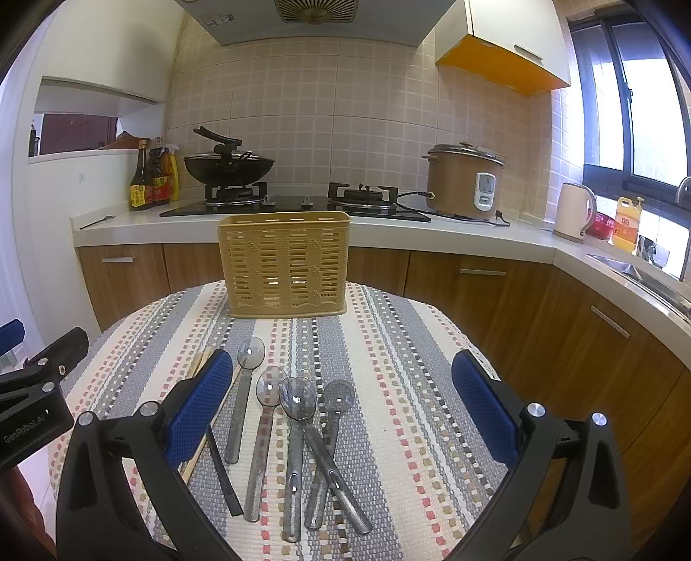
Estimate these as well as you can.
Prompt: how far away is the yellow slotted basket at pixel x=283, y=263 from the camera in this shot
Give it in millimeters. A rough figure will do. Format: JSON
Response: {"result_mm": 352}

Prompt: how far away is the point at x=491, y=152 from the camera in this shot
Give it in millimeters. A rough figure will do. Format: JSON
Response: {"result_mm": 1009}

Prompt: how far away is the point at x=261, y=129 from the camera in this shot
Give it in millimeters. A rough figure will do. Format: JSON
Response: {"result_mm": 942}

